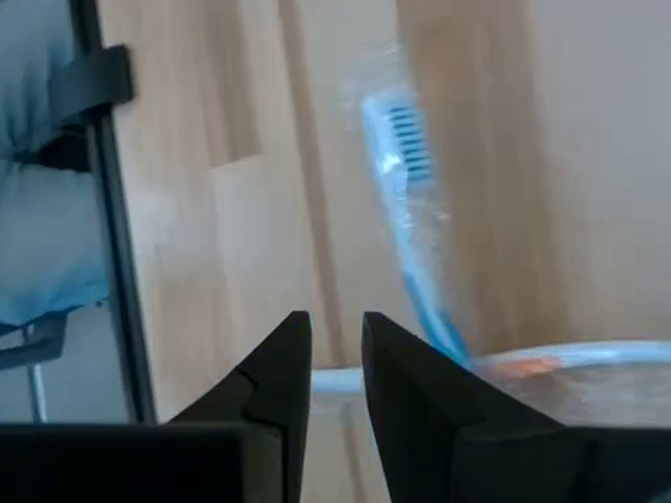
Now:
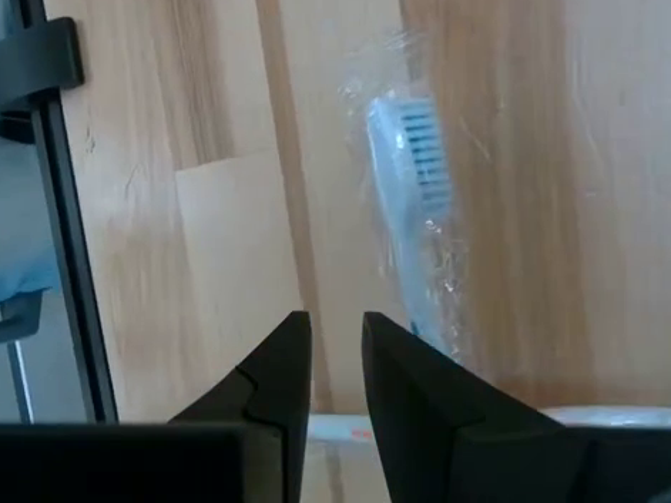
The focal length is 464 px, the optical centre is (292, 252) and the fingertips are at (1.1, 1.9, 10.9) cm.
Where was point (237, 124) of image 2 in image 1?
[263, 122]
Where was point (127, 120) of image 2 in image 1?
[170, 127]
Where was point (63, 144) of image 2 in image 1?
[112, 154]
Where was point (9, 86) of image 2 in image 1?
[69, 103]
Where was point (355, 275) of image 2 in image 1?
[370, 270]
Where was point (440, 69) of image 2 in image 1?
[422, 70]
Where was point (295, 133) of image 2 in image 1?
[311, 129]
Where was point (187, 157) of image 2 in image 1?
[221, 154]
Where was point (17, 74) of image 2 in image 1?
[76, 93]
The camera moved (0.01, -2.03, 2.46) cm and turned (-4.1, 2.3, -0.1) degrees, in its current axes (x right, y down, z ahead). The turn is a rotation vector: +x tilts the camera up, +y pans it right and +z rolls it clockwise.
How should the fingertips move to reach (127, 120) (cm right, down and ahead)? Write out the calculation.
Same point in image 1: (170, 127)
Lens distortion: small
Without the rotation = (170, 127) rotated by (4.1, -2.3, 0.1) degrees = (147, 89)
Disparity in y = 89 - 120 = -31 px
Pixels from centre = 89 - 252 = -163 px
Depth = (focal length · move down - pixels from centre · move ahead) / disparity = (464 · (-2.03) - (-163) · 2.46) / (-31) = (-941.92 - (-400.98)) / (-31) = -540.94 / (-31) = 17.4 cm
Right of the camera = (x - centre x) · depth / focal length = (127 - 292) · 17.4 / 464 = -6.2 cm
Down from the camera = (y - centre y) · depth / focal length = (120 - 252) · 17.4 / 464 = -4.9 cm
From the fingertips = (right, down, depth) - fingertips = (-6.2, -4.9, 17.4) - (1.1, 1.9, 10.9) = (-7.3, -6.8, 6.5) cm
Would closing now pinch that exact spot? no
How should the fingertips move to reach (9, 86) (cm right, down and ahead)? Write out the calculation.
Same point in image 1: (69, 103)
Lens distortion: small
Without the rotation = (69, 103) rotated by (4.1, -2.3, 0.1) degrees = (40, 61)
Disparity in x = 40 - 9 = 31 px
Pixels from centre = 40 - 292 = -252 px
Depth = (focal length · move right - pixels from centre · move ahead) / disparity = (464 · 0.01 - (-252) · 2.46) / 31 = (4.64 - (-619.92)) / 31 = 624.56 / 31 = 20.1 cm
Right of the camera ≈ -12.4 cm
Down from the camera ≈ -7.3 cm
From the fingertips = (right, down, depth) - fingertips = (-12.4, -7.3, 20.1) - (1.1, 1.9, 10.9) = (-13.5, -9.2, 9.2) cm
Would closing now pinch that exact spot? no
